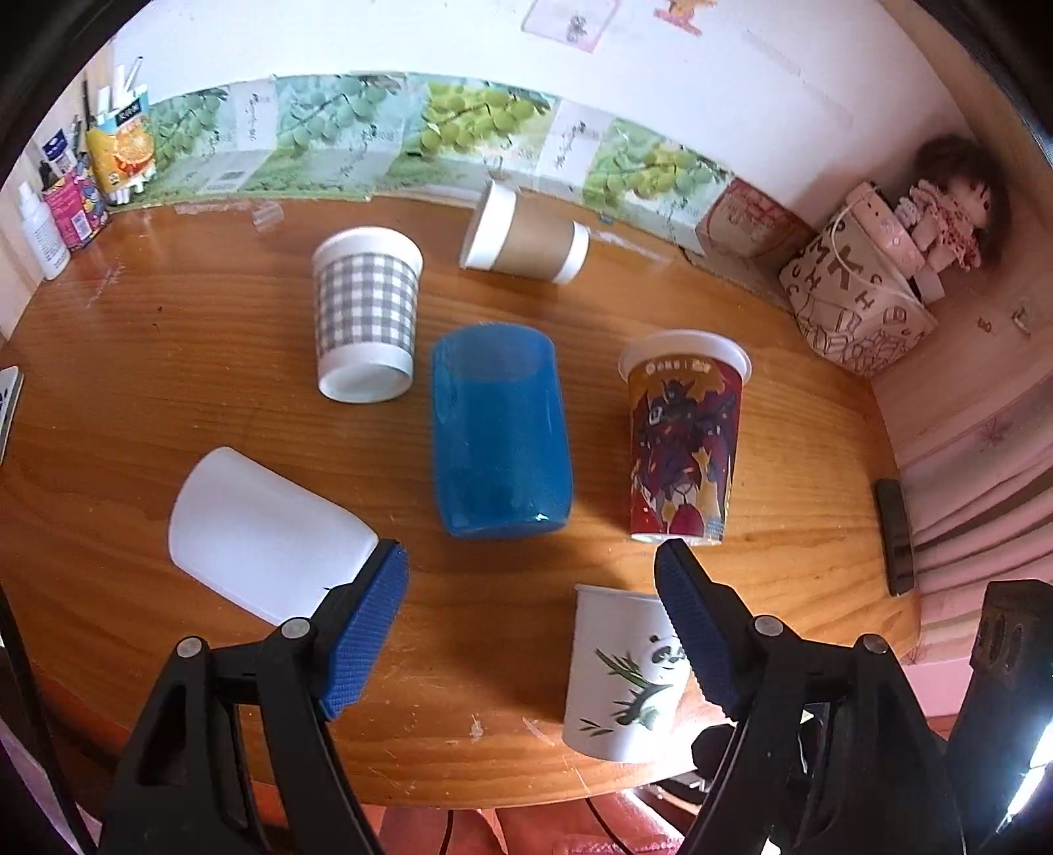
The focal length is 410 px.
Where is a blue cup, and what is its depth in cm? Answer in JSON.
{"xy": [502, 452], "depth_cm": 18.5}
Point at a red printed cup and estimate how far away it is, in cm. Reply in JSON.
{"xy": [685, 378], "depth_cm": 21.7}
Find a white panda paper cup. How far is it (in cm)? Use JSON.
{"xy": [630, 669], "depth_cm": 15.2}
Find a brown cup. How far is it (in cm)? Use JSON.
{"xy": [513, 235], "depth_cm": 25.4}
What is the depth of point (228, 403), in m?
0.200
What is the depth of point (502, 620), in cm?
20.1
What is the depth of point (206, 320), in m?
0.214
